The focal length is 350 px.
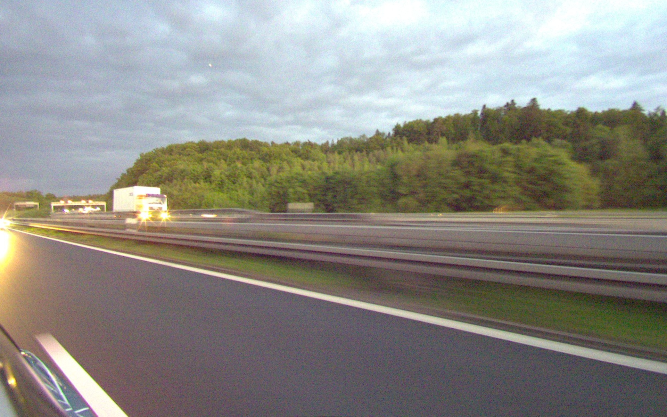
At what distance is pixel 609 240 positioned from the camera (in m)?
4.29

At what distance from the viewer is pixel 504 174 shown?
69161 millimetres

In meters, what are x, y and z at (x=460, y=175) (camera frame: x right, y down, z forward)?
(26.97, -6.37, 70.80)

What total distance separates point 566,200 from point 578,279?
7720 centimetres

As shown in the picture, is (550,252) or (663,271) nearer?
(663,271)

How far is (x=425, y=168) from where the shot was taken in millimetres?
72768

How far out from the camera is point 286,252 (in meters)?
8.04

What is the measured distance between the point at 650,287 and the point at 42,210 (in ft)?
170

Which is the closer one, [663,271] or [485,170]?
[663,271]

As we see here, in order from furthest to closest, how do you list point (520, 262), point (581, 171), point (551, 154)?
point (581, 171) → point (551, 154) → point (520, 262)

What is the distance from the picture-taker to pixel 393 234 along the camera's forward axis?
6.33 m

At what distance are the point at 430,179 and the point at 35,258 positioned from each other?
6932cm

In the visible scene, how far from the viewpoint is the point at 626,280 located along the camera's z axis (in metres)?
4.08

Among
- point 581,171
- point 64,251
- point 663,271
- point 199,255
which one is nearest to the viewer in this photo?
point 663,271

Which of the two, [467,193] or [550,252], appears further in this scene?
[467,193]

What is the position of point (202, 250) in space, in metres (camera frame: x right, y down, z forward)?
(-4.27, 1.42, 11.70)

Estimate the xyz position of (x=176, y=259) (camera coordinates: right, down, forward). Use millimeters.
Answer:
(-4765, 1582, 10892)

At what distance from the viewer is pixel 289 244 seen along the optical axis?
791 cm

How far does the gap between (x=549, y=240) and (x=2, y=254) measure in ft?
60.9

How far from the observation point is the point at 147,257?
40.0 feet

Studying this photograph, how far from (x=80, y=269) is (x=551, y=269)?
1111 cm

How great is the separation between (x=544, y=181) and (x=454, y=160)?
1779 cm

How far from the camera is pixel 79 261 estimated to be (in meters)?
11.4
